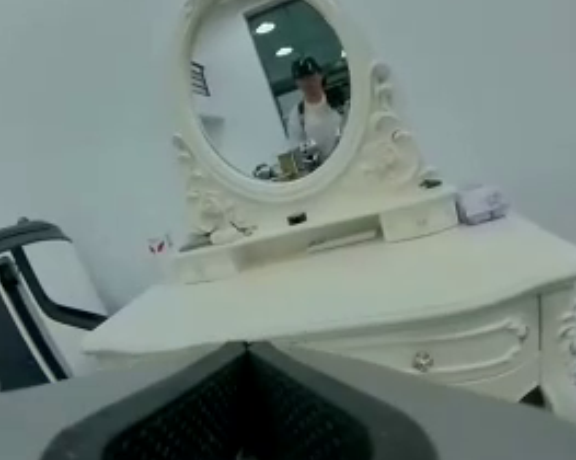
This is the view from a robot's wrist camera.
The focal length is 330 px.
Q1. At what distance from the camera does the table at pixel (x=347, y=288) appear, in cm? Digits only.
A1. 62.8

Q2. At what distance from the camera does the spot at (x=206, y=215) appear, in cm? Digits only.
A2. 94.2

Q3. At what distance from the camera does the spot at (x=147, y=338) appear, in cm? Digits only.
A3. 62.6

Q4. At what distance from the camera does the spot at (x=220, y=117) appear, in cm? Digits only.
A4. 90.3

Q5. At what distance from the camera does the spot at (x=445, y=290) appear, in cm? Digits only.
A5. 51.4

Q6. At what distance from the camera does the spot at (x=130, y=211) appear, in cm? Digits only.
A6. 96.9

